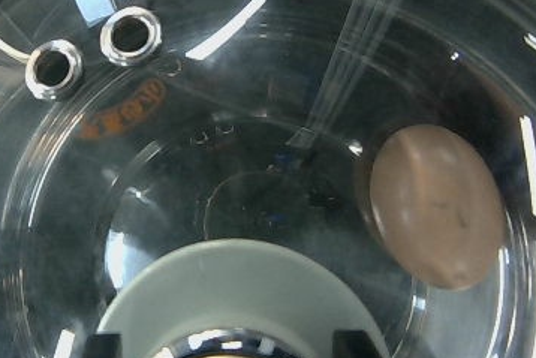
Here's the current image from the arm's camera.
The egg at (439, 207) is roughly 4.6 centimeters across.
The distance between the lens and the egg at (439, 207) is 23.2 centimeters.
